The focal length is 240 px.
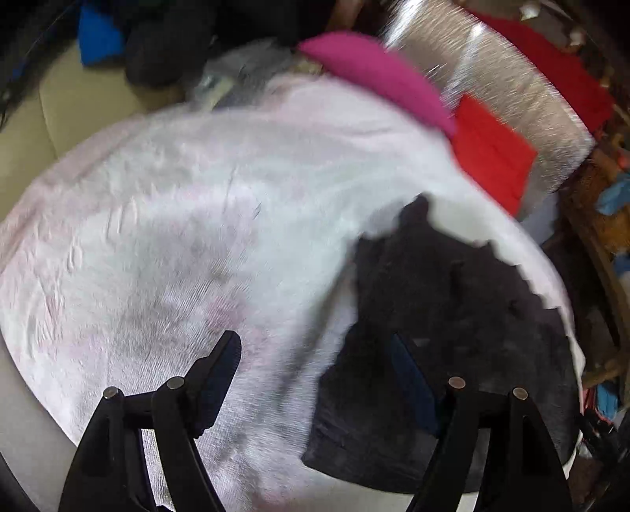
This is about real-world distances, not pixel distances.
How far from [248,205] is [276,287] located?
0.099 metres

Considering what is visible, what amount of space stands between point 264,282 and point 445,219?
1.149ft

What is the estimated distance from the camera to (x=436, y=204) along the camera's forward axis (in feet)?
1.350

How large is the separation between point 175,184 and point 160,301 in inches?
5.76

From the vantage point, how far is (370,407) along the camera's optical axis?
132 mm

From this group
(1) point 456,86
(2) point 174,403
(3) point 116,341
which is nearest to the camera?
(2) point 174,403

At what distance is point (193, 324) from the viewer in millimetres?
170

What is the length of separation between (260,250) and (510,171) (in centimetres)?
100.1

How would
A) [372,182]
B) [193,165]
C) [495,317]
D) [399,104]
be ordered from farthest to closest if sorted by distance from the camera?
[399,104] → [372,182] → [193,165] → [495,317]

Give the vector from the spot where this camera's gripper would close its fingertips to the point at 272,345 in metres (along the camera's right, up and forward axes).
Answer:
(-0.032, -0.024, 0.049)

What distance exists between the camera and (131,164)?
23.3 cm

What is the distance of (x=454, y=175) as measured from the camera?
0.547 meters

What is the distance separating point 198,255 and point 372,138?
1.514 feet

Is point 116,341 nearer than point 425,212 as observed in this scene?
Yes

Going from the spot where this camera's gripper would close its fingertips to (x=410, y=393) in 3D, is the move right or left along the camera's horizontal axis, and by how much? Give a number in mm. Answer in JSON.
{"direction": "right", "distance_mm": 38}

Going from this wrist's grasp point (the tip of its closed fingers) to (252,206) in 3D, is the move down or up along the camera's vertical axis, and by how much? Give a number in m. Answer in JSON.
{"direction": "up", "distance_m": 0.102}

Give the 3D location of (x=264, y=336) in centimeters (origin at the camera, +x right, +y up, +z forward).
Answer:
(-3.9, -5.2, 18.2)

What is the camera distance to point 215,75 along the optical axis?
0.304 m

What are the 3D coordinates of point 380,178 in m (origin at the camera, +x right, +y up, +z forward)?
(0.111, 0.153, 0.375)

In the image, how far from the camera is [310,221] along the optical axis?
0.255m

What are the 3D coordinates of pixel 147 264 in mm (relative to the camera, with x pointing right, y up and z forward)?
(-150, 5, 180)

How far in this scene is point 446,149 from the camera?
56.2 cm

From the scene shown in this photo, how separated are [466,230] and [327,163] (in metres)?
0.300

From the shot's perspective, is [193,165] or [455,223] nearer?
[193,165]

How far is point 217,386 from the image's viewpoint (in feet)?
0.260

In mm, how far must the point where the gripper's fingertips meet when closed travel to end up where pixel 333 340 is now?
71

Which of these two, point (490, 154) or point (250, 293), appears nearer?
point (250, 293)
